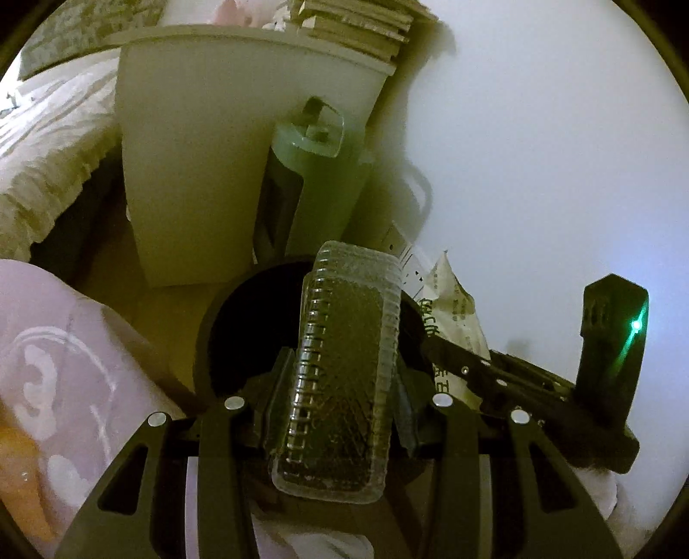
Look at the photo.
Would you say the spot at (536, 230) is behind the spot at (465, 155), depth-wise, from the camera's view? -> No
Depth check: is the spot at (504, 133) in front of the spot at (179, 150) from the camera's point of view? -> Yes
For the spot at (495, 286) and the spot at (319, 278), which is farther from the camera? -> the spot at (495, 286)
